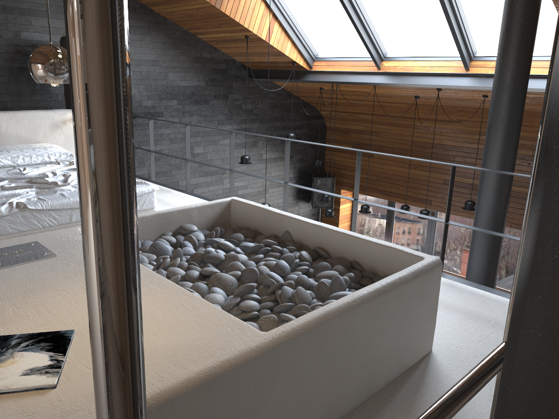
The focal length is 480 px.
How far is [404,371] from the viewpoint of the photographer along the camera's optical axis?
2649mm

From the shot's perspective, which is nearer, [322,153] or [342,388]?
[342,388]

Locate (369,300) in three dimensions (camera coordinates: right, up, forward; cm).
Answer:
(42, -42, 223)

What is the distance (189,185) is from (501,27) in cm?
419

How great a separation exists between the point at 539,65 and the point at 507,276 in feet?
14.7

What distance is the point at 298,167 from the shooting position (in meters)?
10.2

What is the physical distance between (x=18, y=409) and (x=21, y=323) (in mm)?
558

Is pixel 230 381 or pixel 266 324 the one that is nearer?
pixel 230 381

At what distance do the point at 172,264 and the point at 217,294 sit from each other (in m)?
0.46

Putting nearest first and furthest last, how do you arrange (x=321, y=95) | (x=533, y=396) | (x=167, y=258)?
(x=533, y=396) → (x=167, y=258) → (x=321, y=95)

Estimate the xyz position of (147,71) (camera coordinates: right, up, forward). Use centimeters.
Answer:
(-200, 207, 733)

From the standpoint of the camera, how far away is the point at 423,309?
265 centimetres

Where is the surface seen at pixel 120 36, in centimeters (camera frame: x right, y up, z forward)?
(-6, 6, 18)

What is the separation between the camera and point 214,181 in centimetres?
868

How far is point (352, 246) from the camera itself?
3088 mm

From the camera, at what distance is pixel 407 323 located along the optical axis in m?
2.55

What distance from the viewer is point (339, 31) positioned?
699cm

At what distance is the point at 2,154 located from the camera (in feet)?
15.0

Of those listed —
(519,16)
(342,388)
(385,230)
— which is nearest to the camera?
(342,388)

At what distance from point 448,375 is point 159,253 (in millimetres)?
1910

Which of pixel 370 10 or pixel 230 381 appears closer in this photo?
pixel 230 381

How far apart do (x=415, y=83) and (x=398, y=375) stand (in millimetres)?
4850

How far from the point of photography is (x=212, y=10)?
21.3 ft
